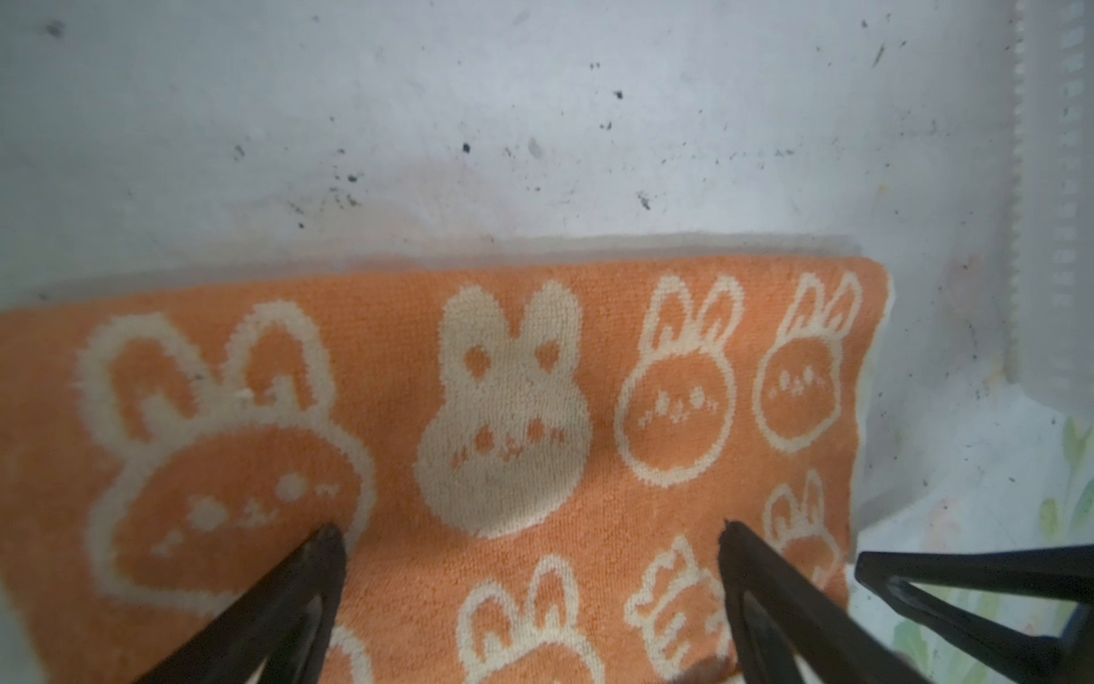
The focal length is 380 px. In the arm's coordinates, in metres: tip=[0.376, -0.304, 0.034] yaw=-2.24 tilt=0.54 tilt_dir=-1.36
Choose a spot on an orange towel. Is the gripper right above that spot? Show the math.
Orange towel: at (503, 415)
Spot straight below the gripper: (510, 518)
Gap right in the picture ≈ -0.002 m
Gap up in the picture ≈ 0.029 m
Picture right, in the arm's axes = (cos(yaw), sin(yaw)) = (cos(-2.24), sin(-2.24)) = (-0.620, -0.784)
Picture up, in the arm's axes = (-sin(yaw), cos(yaw)) = (0.784, -0.620)
Move = gap right × picture right + gap up × picture up = -0.002 × (-0.620, -0.784) + 0.029 × (0.784, -0.620) = (0.024, -0.016) m
New position = tip + move = (0.376, -0.304) + (0.024, -0.016) = (0.400, -0.320) m
Distance to move = √(0.024² + (-0.016)²) = 0.029 m
Lined up (within 0.02 m)? 0.029 ≥ 0.02, so no
